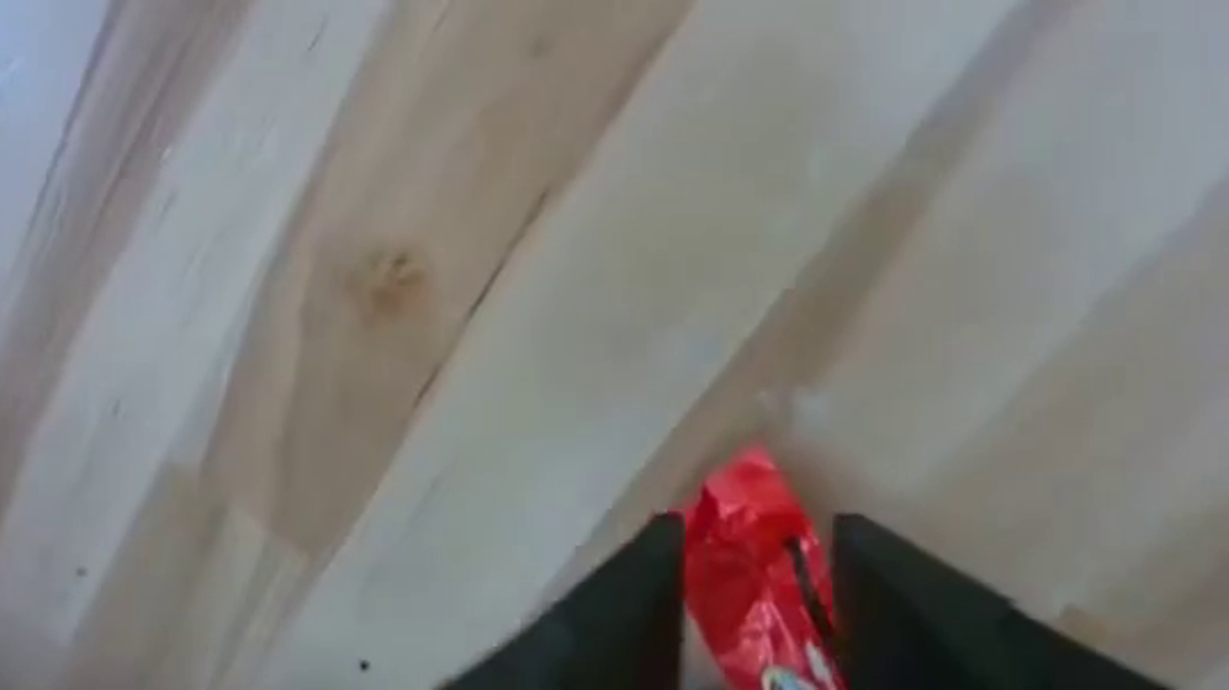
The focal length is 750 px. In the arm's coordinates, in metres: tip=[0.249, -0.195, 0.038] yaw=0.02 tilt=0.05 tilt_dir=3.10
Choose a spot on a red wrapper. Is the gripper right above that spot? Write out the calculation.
Red wrapper: at (748, 521)
Going straight down, the gripper lands at: (754, 430)
Offset right in the image ≈ -0.001 m
Offset up in the image ≈ -0.010 m
Image right, in the arm's axes = (cos(yaw), sin(yaw)) = (cos(0.02), sin(0.02)) = (1.000, 0.020)
Image up, in the arm's axes = (-sin(yaw), cos(yaw)) = (-0.020, 1.000)
Move = offset right · image right + offset up · image up = -0.001 · (1.000, 0.020) + (-0.010) · (-0.020, 1.000) = (-0.001, -0.010) m
Target = tip + move = (0.249, -0.195) + (-0.001, -0.010) = (0.248, -0.205) m
Length of the move = √((-0.001)² + (-0.010)²) = 0.010 m
Lined up (within 0.02 m)? 0.010 < 0.02, so yes
